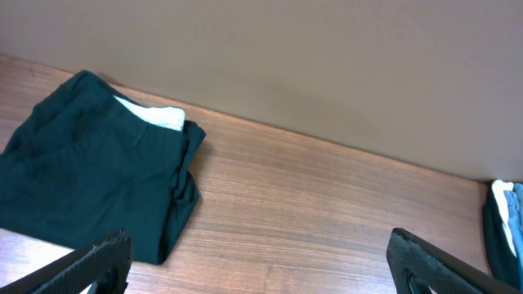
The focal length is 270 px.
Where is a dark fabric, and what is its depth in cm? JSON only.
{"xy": [500, 257], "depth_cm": 56.3}
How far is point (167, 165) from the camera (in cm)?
42.1
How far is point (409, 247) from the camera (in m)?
0.082
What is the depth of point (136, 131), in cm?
44.8
